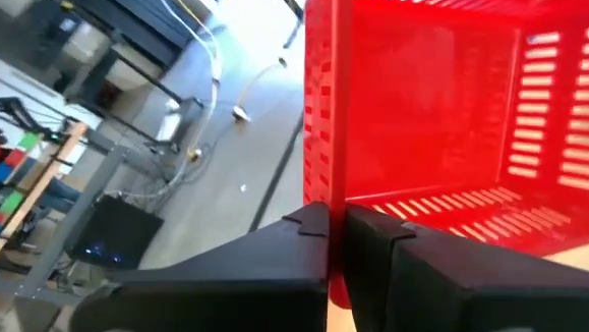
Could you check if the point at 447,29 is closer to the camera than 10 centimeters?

No

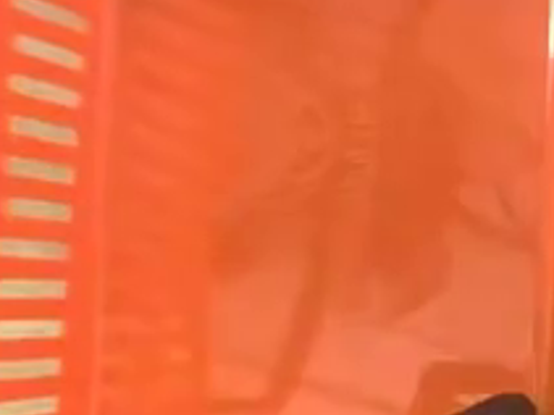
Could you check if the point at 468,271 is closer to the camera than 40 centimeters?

Yes

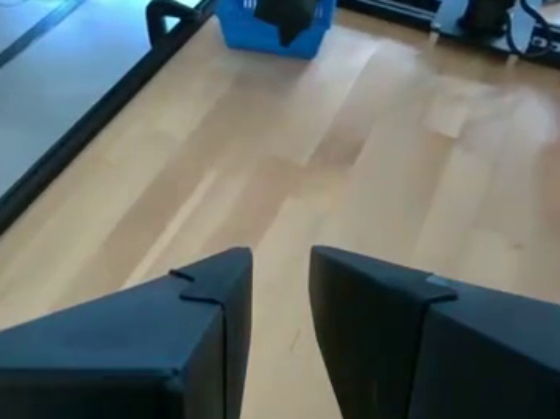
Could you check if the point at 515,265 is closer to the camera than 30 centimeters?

No

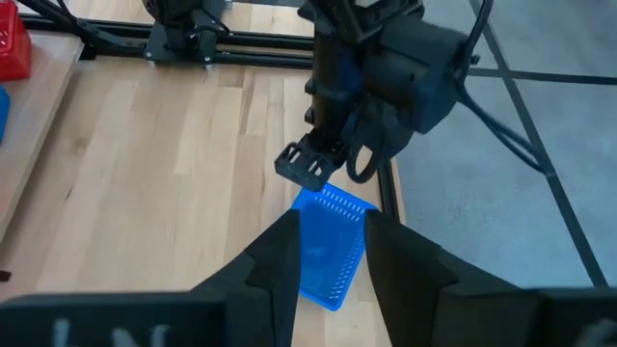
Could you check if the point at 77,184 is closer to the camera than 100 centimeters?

Yes

